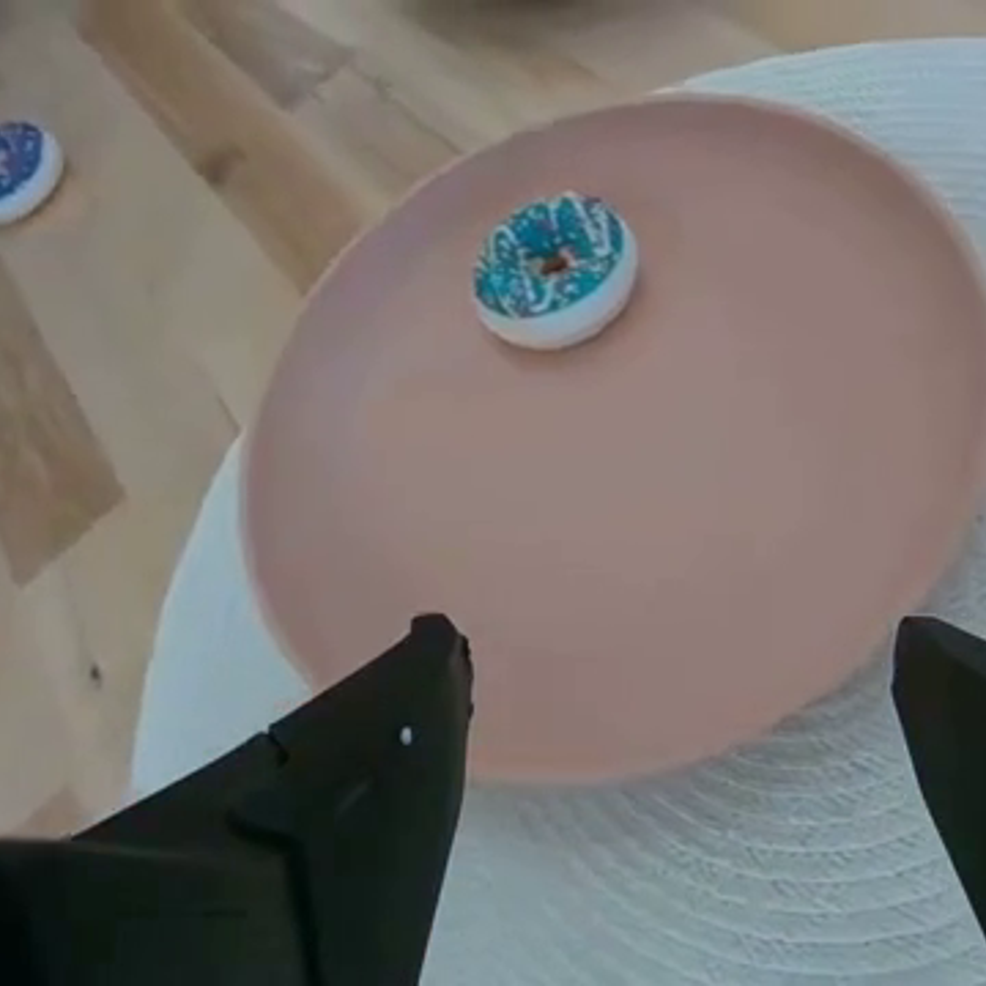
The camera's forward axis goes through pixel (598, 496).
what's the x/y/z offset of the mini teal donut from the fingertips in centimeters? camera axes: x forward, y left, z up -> (14.0, 2.2, 8.5)
